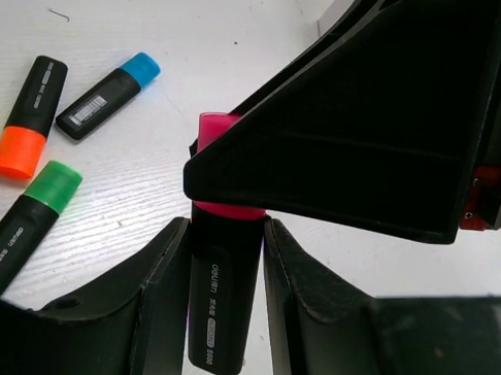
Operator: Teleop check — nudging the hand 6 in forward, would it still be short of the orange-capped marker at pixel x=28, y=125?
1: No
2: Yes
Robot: 1
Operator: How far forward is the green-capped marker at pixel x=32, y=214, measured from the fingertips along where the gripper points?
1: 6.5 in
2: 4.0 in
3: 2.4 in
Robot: 3
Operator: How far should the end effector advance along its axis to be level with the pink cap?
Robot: 0.6 in
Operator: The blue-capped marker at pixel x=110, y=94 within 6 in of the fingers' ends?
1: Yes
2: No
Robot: 2
